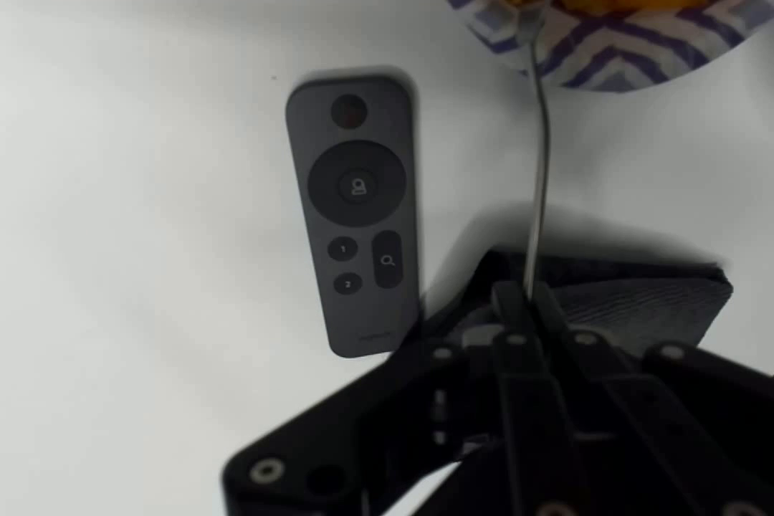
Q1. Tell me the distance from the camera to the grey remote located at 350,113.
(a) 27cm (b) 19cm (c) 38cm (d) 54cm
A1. b

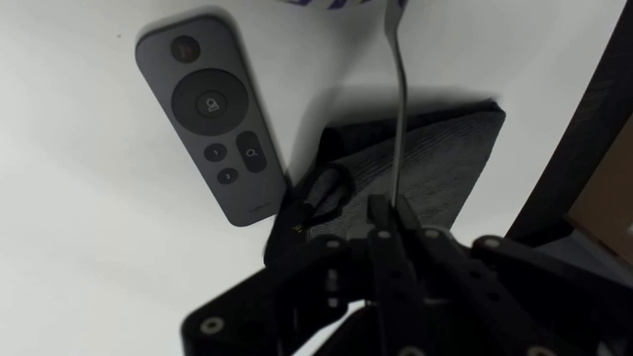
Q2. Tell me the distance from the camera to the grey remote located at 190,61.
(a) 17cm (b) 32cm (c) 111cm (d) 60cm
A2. a

